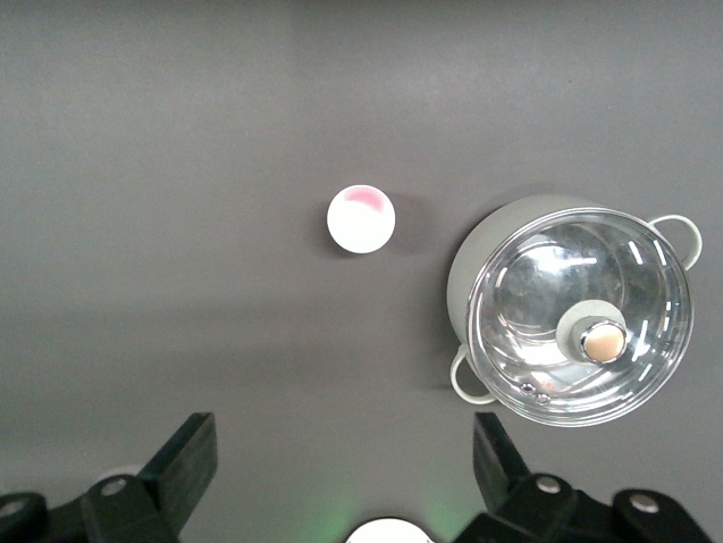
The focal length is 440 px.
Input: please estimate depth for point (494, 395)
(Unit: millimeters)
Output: Roughly 465 mm
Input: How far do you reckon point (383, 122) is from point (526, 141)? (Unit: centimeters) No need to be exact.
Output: Roughly 18 cm
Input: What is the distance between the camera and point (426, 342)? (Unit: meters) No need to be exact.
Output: Roughly 0.62 m
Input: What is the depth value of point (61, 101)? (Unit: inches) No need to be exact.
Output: Roughly 22 in
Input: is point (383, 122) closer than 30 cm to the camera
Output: No
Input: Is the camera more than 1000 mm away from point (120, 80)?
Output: No
